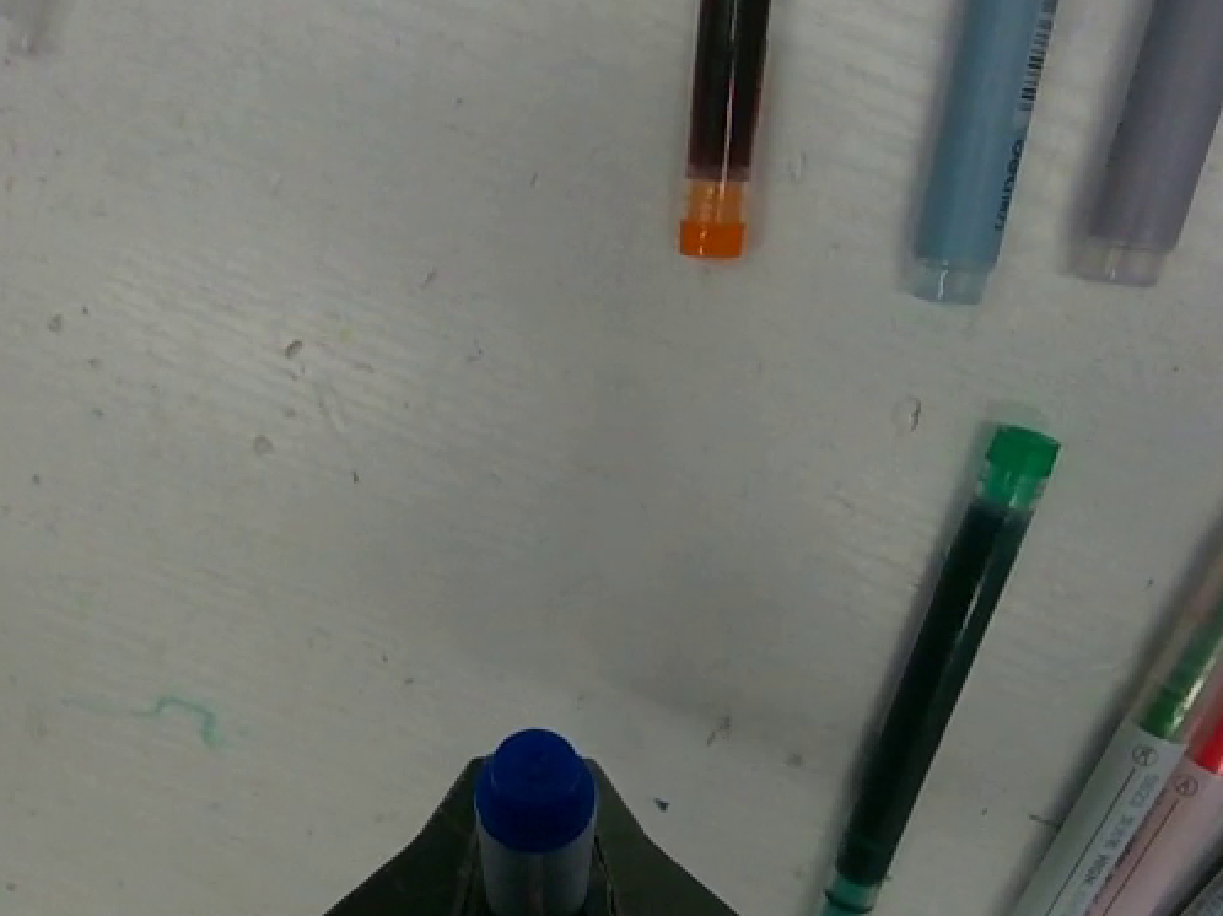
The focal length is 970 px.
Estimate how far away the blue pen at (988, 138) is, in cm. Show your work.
Real span ≈ 1.1 cm
Opposite edges: (940, 128), (1021, 146)
Span in pixels = √((1021 - 940)² + (146 - 128)²) = 83 px
Distance from the camera = focal length × real span / span in pixels = 970 × 1.1 / 83 = 12.9 cm
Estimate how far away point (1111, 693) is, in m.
0.162
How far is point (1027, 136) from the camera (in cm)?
13.2
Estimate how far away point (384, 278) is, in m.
0.154
